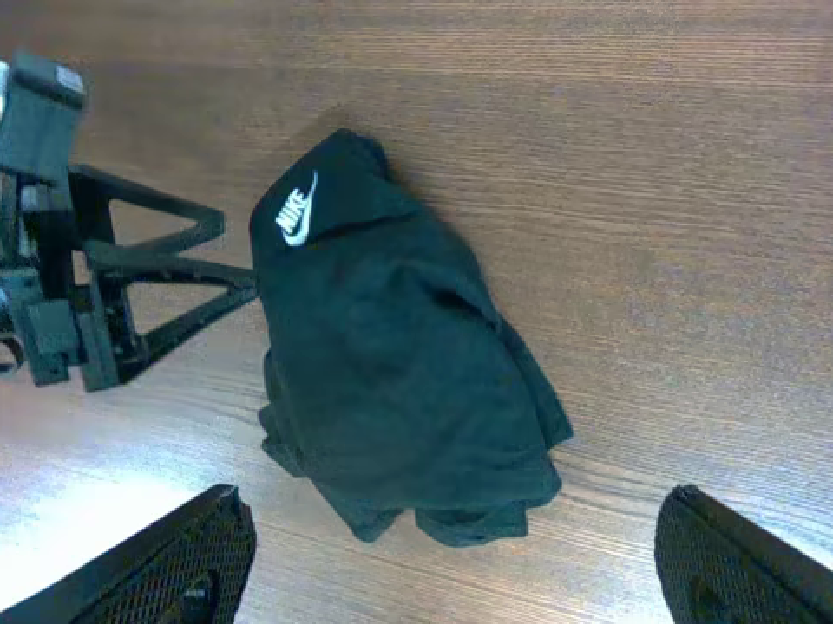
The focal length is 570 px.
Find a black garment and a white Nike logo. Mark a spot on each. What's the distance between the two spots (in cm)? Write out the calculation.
Black garment: pixel (415, 418), depth ≈ 32.8 cm
White Nike logo: pixel (292, 219), depth ≈ 35.7 cm
Difference across the image ≈ 14.5 cm
Depth difference = 35.7 - 32.8 = 2.9 cm
Total distance = √(difference across the image² + depth difference²) = √(14.5² + 2.9²) = 14.8 cm
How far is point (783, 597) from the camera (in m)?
0.06
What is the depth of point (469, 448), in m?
0.33
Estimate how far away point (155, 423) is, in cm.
43.7
